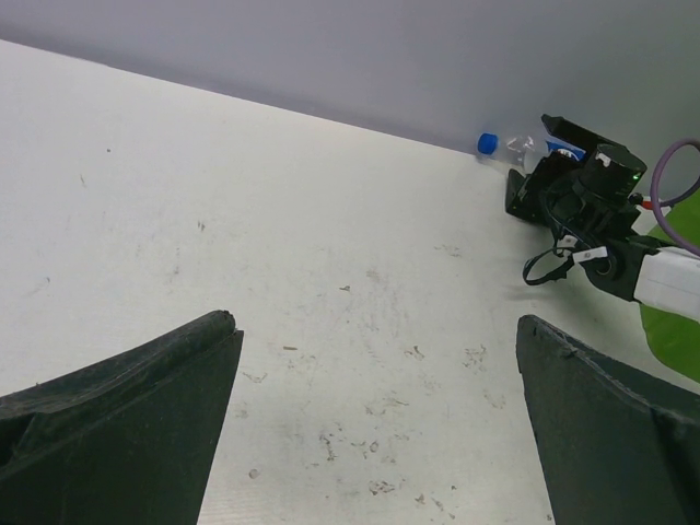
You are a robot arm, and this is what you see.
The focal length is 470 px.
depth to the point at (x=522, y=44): 59.7 centimeters.
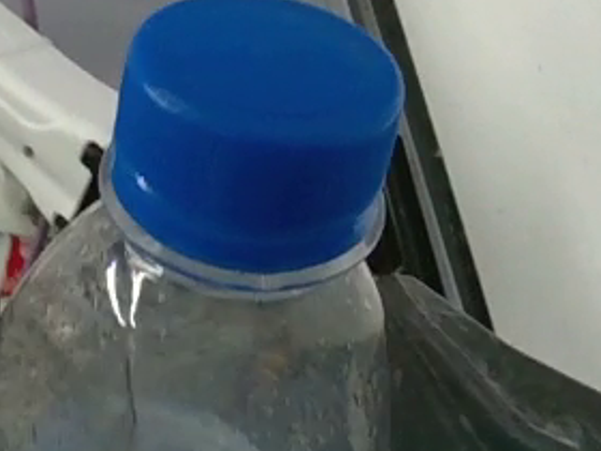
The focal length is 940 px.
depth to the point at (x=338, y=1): 56.8 centimeters.
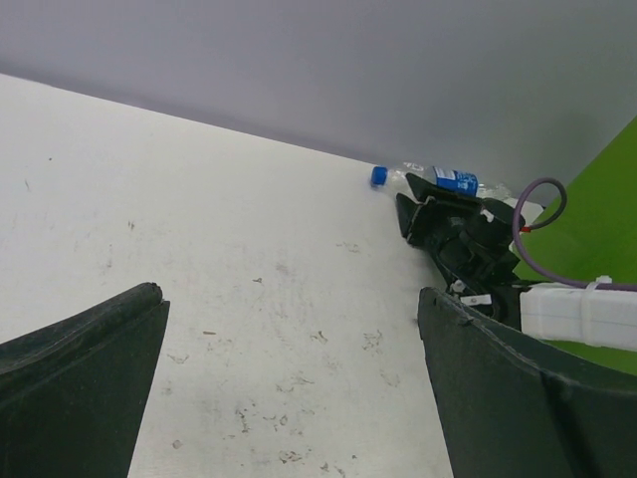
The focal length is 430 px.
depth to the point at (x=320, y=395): 43.6 centimeters.
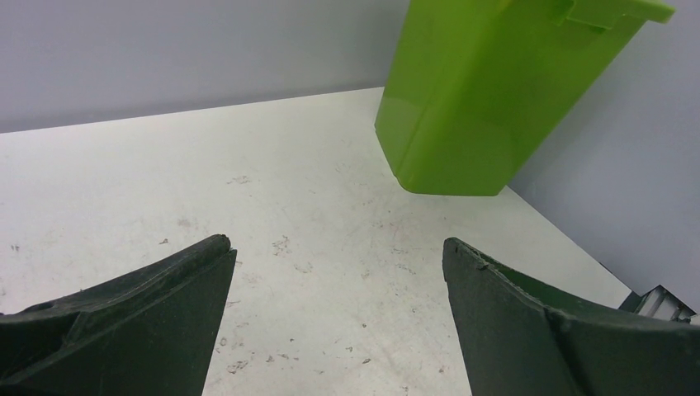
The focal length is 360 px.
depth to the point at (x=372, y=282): 50.3 centimeters.
